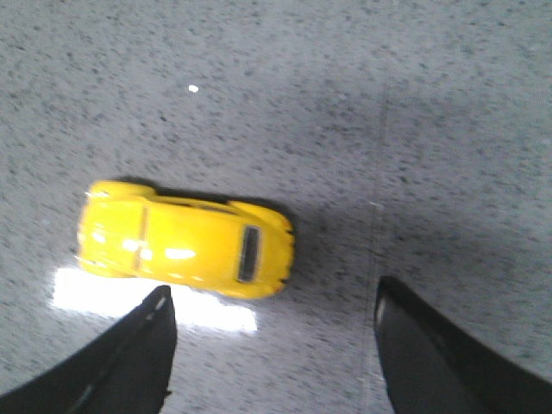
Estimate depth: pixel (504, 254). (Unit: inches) Depth: 9.0 in.
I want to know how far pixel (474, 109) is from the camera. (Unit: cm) It's roughly 23.4 cm from the lens.
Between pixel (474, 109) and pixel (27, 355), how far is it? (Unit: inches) It comes to 10.7 in.
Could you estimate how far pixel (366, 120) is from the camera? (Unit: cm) 23.4 cm or so.
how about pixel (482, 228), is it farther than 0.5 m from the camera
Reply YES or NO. NO
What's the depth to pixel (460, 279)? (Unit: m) I'd estimate 0.228 m.
